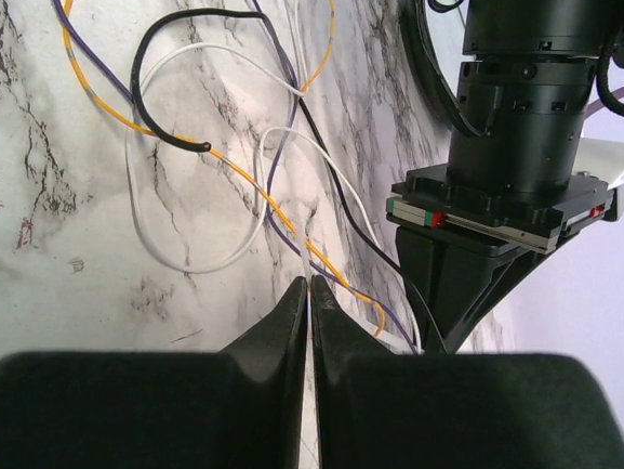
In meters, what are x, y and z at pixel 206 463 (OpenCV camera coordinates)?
(-0.008, 0.017, 0.032)

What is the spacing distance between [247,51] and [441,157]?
0.943 ft

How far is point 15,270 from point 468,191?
171 millimetres

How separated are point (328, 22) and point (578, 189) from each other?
0.189 metres

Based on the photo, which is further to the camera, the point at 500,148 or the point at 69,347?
the point at 500,148

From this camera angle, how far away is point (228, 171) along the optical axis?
7.17 inches

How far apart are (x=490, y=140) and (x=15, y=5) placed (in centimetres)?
17.9

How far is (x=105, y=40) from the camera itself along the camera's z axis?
146 millimetres

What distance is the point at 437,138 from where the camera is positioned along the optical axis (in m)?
0.440

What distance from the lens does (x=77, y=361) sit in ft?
0.111

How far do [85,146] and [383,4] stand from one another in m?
0.336

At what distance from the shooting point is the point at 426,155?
0.404 metres

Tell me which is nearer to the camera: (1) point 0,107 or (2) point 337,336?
(2) point 337,336

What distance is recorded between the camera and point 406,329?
0.969 feet

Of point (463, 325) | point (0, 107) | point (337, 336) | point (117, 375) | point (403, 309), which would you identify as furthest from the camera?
point (403, 309)

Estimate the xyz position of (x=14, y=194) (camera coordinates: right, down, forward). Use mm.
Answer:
(-80, -11, 114)

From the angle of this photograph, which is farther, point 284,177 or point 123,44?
point 284,177

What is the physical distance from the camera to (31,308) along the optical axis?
0.112m

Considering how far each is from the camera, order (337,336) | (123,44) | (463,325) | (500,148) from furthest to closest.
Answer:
(463,325), (500,148), (123,44), (337,336)

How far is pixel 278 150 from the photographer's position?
214 mm

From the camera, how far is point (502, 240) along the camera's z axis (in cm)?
18.0

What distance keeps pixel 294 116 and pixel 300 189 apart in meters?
0.041

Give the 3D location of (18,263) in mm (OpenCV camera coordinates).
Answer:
(-77, 8, 112)
